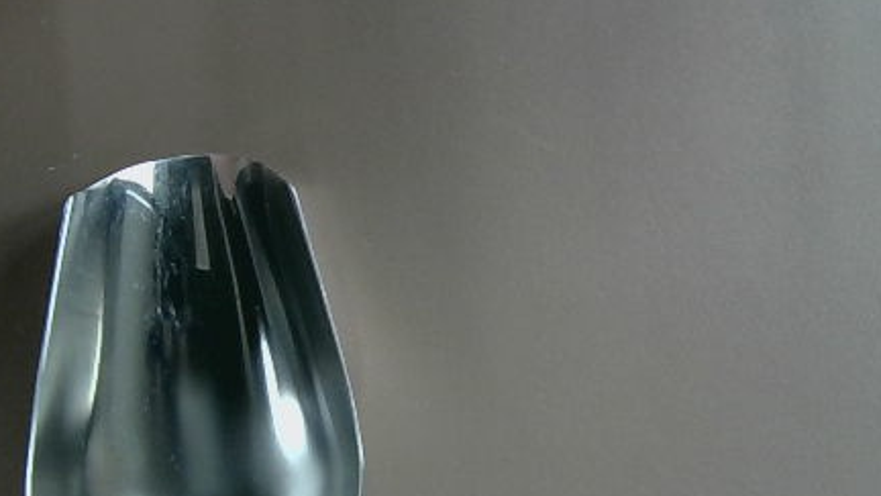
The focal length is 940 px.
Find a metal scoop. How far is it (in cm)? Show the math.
Location: (194, 468)
Opposite edges: (33, 427), (362, 463)
Size in pixels = √((362 - 33)² + (463 - 427)²) = 331 px
Physical size ≈ 10.0 cm
Distance from the camera = focal length · physical size / size in pixels = 940 · 10.0 / 331 = 28.4 cm
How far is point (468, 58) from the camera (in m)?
0.312
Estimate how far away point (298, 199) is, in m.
0.311
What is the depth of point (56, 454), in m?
0.284
